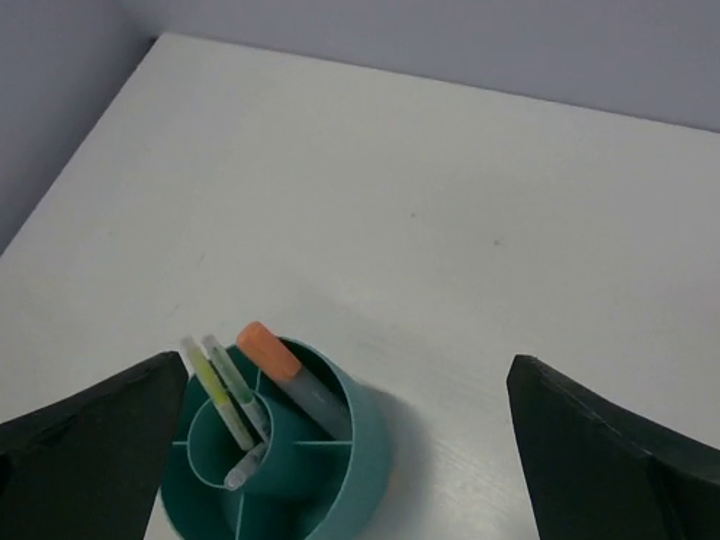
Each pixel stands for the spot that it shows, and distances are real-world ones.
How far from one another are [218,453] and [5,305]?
0.452 metres

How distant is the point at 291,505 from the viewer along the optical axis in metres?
0.393

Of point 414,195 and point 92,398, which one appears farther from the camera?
point 414,195

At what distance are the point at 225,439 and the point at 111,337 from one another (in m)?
0.271

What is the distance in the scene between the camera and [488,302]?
1.477 ft

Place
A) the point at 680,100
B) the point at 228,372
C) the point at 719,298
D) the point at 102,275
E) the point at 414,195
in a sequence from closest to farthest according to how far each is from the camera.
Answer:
the point at 228,372
the point at 719,298
the point at 680,100
the point at 414,195
the point at 102,275

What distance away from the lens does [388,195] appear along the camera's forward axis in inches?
21.00

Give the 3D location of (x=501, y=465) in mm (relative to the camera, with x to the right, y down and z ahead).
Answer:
(99, 137, 392)

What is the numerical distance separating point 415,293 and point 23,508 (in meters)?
0.408

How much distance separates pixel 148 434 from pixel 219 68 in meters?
0.665

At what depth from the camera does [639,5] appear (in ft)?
1.256

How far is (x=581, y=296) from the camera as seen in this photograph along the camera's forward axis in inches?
16.71

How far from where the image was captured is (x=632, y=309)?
0.407 metres

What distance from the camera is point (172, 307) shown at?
0.573m

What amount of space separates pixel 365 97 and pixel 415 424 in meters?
0.345

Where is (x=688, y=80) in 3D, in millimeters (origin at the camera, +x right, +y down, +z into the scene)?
(239, -138, 414)

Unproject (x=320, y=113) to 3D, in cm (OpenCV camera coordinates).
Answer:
(-4.2, -16.6, 61.5)

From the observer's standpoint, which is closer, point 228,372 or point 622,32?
point 228,372

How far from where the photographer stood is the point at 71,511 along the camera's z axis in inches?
3.67

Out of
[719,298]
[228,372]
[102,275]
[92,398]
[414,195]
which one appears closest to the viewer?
[92,398]

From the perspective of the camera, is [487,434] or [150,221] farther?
[150,221]

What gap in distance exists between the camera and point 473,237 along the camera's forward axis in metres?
0.481

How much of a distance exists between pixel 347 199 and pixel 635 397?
30.3 centimetres
